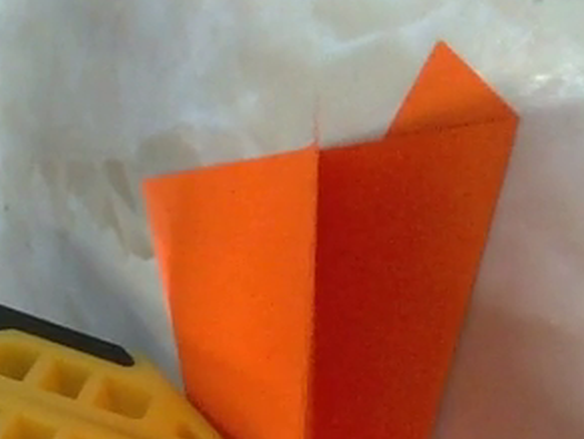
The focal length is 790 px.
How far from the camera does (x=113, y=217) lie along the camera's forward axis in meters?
0.176

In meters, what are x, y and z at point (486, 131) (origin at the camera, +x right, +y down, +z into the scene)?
(0.023, -0.010, 0.096)

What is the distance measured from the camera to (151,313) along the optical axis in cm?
16.9

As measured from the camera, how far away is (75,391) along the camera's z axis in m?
0.153

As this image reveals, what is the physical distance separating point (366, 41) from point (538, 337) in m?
0.046

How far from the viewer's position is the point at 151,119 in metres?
0.157

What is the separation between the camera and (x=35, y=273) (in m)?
0.219

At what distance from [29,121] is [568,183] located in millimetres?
154

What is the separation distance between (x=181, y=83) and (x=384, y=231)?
56 millimetres

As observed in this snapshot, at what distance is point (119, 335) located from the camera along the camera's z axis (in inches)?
7.23

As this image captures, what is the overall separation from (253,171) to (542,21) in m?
0.055

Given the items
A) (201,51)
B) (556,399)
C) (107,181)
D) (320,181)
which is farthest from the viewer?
(107,181)

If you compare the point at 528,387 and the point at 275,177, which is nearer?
the point at 528,387

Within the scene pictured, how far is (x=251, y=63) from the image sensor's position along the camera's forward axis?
0.428 feet

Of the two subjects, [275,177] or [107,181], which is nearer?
[275,177]

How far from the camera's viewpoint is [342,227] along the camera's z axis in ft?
0.380

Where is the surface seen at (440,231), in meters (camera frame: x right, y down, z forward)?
(0.019, 0.002, 0.103)

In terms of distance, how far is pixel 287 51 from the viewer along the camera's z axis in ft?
0.404

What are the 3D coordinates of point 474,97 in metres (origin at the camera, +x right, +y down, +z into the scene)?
(0.022, -0.014, 0.098)

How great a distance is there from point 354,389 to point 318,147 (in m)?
0.037

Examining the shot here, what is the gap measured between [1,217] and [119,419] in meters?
0.113

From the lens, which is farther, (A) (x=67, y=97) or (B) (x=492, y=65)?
(A) (x=67, y=97)

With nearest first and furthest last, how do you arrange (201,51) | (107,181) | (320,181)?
(320,181) < (201,51) < (107,181)
